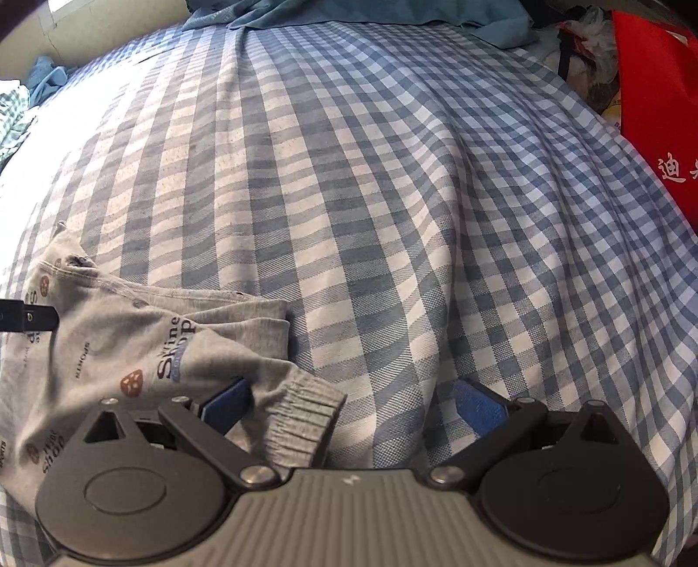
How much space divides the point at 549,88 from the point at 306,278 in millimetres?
557

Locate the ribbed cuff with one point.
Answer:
(301, 418)

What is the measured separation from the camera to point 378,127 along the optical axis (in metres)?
0.305

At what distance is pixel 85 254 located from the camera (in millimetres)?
222

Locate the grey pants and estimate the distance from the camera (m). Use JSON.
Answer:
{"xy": [130, 349], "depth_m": 0.151}

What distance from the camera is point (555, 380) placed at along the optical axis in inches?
7.43

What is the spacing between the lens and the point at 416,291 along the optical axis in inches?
8.03

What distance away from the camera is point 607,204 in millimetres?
264

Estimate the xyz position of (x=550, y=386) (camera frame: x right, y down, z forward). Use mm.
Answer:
(135, 58, 187)

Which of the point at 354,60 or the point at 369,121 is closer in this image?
the point at 369,121

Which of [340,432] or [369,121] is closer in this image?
[340,432]

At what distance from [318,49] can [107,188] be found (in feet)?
1.285

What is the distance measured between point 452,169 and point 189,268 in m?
0.221

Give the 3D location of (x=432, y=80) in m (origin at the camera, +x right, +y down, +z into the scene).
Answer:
(0.113, -0.318, 0.374)

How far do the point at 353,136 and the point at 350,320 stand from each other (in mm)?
199

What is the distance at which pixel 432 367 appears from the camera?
0.171 meters

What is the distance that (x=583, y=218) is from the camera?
0.869ft

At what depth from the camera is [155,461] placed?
0.174 feet

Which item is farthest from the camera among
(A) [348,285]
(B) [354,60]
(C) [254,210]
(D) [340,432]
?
(B) [354,60]
